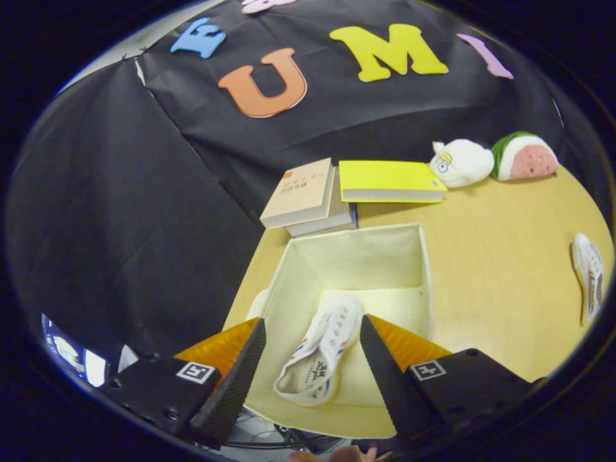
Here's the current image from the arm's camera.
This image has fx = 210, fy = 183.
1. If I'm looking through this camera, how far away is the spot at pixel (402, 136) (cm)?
62.3
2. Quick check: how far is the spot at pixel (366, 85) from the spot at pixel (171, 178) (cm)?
85.9
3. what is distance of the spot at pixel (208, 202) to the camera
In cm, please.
85.3
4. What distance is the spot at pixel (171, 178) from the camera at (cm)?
70.5
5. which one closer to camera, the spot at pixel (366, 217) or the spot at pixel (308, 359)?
spot at pixel (308, 359)
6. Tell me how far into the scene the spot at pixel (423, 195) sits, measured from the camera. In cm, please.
44.4
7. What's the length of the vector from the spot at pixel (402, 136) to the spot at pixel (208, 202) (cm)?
86.1
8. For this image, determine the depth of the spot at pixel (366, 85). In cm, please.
50.6
